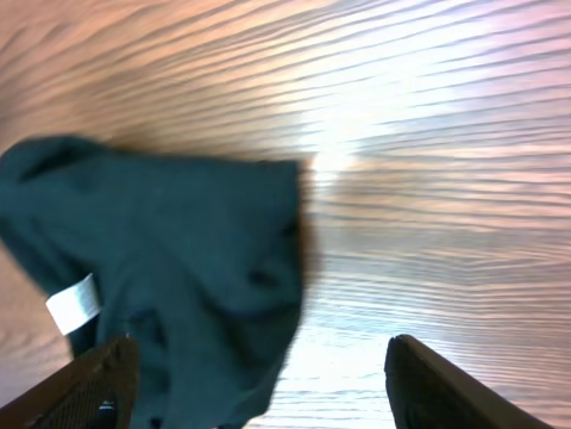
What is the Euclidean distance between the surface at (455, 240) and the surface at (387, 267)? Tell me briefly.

About 4.8 cm apart.

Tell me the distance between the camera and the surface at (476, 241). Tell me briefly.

Maybe 26.3 cm.

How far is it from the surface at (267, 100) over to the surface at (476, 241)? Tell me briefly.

About 17.2 cm.

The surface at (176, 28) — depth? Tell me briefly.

Around 28.4 cm.

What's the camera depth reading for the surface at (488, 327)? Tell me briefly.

About 27.1 cm from the camera.

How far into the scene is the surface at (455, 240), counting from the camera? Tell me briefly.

About 26.6 cm.

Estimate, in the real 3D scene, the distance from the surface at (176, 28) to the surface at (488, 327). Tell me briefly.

Best guess: 30.9 cm.

